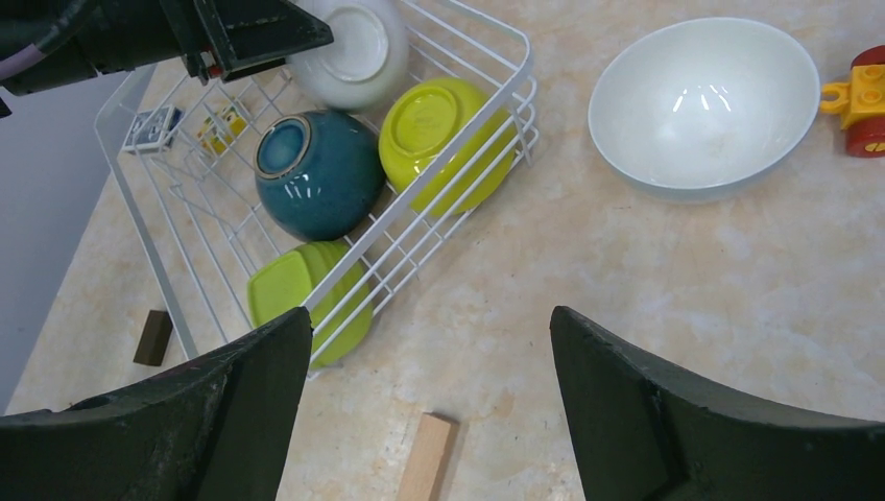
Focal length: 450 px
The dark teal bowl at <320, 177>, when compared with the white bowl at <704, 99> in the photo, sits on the left.
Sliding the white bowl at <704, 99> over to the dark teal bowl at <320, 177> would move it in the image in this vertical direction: down.
